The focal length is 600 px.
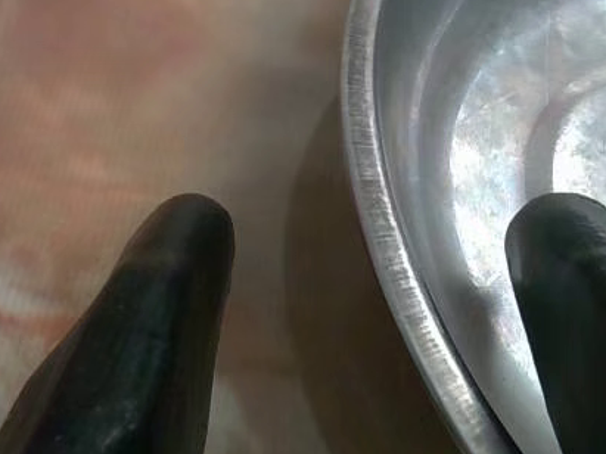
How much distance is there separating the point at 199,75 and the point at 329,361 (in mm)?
69

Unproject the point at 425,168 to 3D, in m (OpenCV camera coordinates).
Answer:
(0.026, -0.012, 0.124)

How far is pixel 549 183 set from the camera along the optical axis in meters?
0.132

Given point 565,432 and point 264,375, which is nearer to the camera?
point 565,432

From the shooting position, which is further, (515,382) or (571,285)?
(515,382)

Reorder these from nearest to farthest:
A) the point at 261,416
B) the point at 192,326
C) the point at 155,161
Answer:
the point at 192,326
the point at 261,416
the point at 155,161

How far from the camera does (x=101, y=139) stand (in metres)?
0.123

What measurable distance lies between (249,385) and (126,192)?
0.146ft

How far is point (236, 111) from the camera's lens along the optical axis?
0.130 m

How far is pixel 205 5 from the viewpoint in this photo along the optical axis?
0.144 metres

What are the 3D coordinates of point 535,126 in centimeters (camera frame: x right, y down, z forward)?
(5.5, -2.4, 13.8)

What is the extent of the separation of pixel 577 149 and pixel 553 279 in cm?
6.8

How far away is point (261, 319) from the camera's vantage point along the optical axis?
10.9 cm

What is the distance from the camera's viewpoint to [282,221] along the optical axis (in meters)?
0.119

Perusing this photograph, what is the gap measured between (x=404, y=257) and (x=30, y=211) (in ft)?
0.238

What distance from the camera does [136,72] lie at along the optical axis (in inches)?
5.18

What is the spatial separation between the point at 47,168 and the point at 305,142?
0.169 ft

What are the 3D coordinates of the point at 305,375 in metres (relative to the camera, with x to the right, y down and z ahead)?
(0.001, 0.026, 0.105)

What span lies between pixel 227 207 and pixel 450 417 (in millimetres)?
64

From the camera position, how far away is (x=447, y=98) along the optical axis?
13.3 cm

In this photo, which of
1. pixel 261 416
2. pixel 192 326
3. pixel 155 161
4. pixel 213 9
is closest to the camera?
pixel 192 326

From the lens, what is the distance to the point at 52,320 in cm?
10.5
